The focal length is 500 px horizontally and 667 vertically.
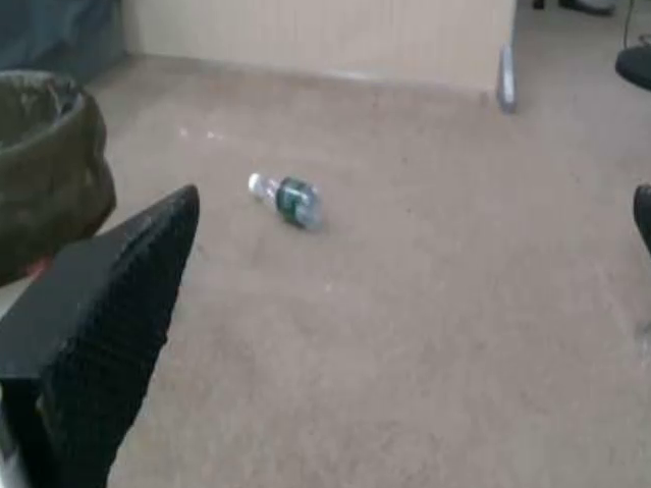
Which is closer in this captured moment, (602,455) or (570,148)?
(602,455)

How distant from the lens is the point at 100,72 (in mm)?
1559

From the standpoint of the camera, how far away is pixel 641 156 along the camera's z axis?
115.8 centimetres

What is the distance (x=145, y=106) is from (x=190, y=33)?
14.54 inches

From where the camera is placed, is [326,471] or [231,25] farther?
[231,25]

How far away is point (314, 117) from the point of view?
1.32 m

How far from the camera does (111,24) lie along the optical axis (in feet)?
5.21

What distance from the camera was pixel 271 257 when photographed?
2.843ft

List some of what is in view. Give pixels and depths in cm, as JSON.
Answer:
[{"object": "green label", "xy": [287, 199], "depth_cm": 92.8}]

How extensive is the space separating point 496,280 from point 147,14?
1.37 meters

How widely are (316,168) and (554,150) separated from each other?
1.944 feet

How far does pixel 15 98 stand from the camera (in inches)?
28.06

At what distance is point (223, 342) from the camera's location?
0.72 meters

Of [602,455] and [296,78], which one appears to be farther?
[296,78]

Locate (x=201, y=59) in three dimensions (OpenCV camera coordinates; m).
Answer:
(-0.416, -0.466, 1.682)

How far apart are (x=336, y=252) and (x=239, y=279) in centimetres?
16.8

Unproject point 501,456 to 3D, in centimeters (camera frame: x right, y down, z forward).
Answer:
(20.6, 18.6, 57.5)

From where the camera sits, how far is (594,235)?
90.5 cm
